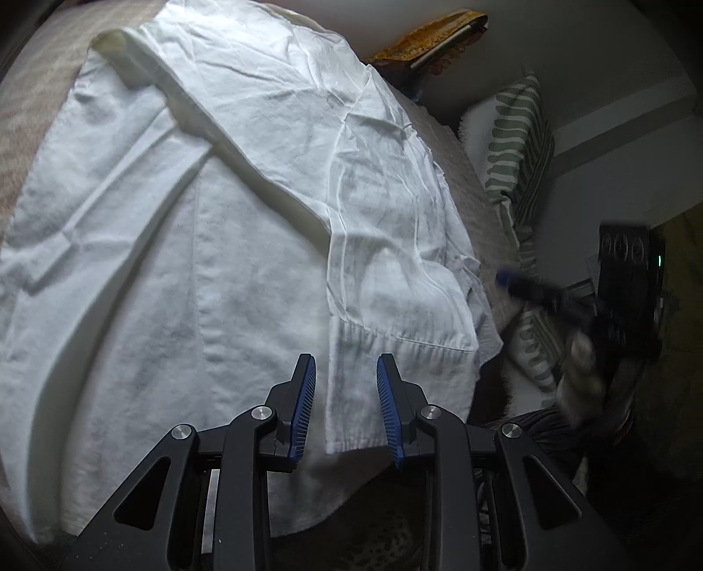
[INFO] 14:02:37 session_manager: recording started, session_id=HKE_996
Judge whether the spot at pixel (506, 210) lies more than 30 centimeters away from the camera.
yes
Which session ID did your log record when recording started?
The log recorded the session ID HKE_996.
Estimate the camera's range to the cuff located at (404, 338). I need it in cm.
15.7
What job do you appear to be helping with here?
I appear to be helping to handle or fold a white garment.
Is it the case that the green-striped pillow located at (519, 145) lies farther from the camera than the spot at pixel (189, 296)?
yes
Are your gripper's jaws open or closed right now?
Open
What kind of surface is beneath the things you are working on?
A beige, bed-like soft surface
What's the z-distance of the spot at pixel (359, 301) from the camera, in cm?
15.3
